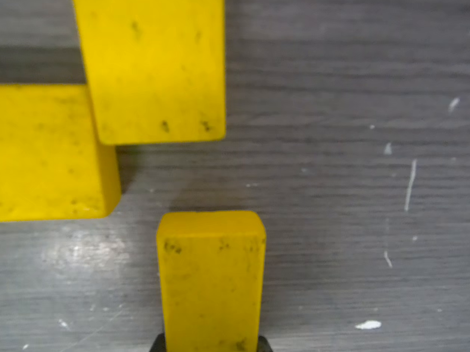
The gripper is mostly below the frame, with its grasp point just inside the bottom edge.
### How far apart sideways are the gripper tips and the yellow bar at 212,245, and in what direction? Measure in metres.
left by 0.004 metres

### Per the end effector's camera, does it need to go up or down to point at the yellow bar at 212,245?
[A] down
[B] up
[B]

